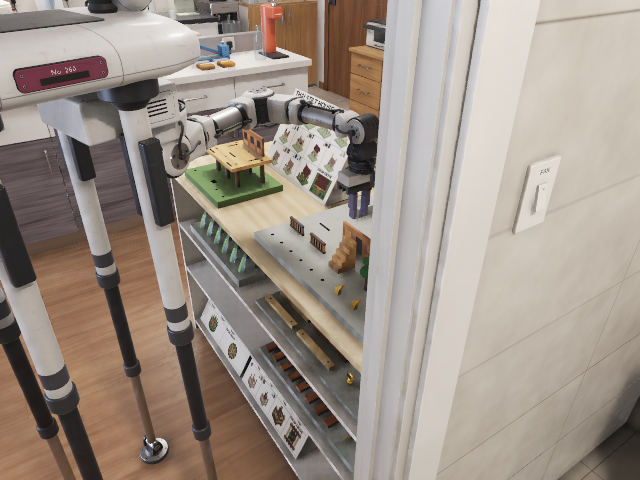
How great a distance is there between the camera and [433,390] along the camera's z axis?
85.4 centimetres

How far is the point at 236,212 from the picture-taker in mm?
1580

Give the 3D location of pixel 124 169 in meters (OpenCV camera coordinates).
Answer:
(-1.128, -0.407, 2.867)

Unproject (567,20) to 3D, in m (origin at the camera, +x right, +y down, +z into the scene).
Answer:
(0.311, -0.275, 0.624)

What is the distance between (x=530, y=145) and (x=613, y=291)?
0.657 metres

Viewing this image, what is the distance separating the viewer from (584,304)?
1.100 m

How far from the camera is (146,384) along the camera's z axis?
2.048 metres

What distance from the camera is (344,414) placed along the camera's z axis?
123.1 centimetres

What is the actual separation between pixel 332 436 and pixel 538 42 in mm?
1147

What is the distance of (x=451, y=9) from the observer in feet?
1.757

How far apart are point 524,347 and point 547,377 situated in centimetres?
22.7

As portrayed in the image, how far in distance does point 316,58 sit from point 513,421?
17.119 ft

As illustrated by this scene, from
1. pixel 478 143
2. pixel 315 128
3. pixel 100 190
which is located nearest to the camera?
pixel 478 143

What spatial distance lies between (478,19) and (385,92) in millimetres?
155

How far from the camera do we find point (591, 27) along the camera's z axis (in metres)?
0.658

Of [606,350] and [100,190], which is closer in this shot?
[606,350]

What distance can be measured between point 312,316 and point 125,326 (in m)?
0.611

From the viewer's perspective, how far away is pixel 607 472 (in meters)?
1.728

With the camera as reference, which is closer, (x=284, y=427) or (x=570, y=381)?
(x=570, y=381)

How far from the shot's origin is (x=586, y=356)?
127.4 cm

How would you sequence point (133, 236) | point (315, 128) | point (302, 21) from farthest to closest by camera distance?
point (302, 21)
point (133, 236)
point (315, 128)

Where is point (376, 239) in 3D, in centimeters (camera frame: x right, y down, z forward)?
(8.9, -0.1, 77.9)

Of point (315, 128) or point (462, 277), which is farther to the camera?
point (315, 128)
